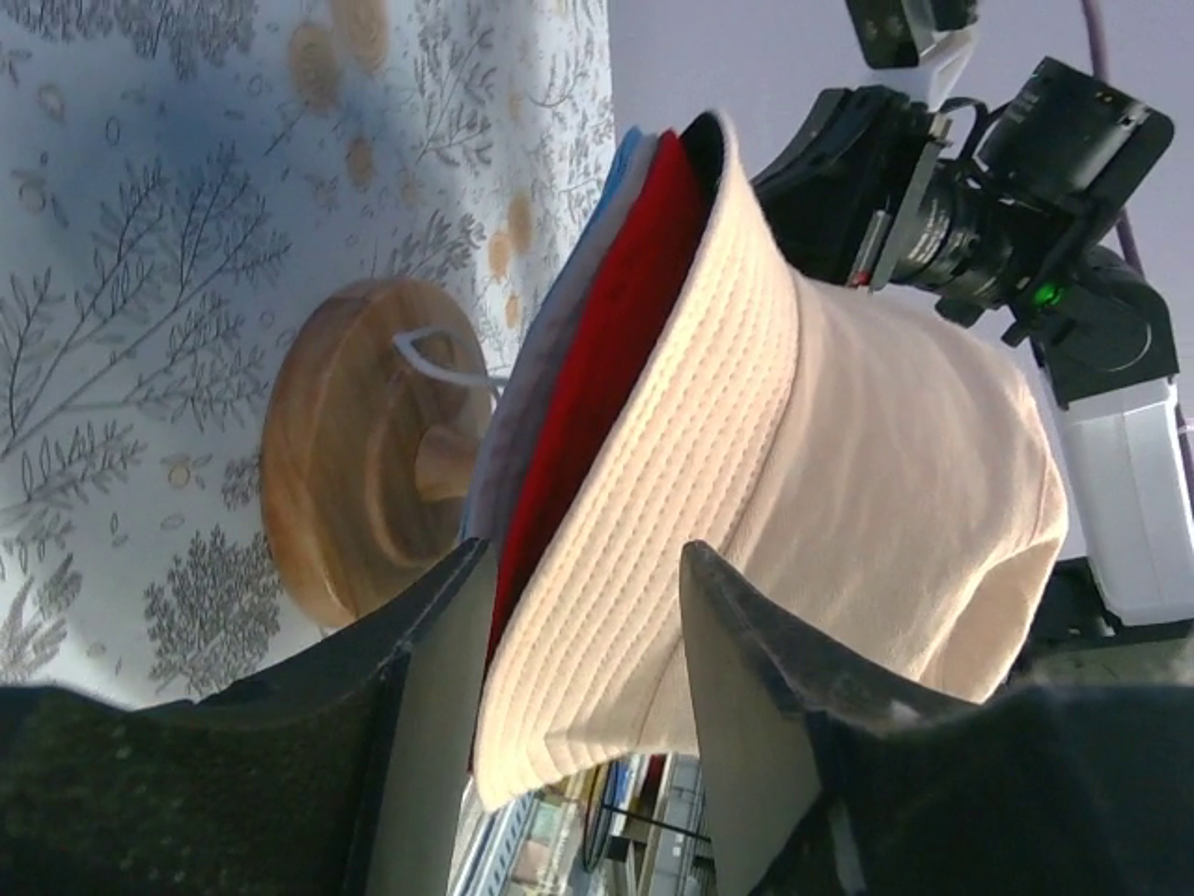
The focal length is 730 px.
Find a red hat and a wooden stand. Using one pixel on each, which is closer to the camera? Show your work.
Red hat: at (607, 357), depth: about 18.0 cm
Wooden stand: at (364, 476), depth: about 27.2 cm
Comparison: 18.0 < 27.2
Closer to the camera: red hat
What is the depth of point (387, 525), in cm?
28.9
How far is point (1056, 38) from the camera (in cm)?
56.9
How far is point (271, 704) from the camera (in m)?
0.067
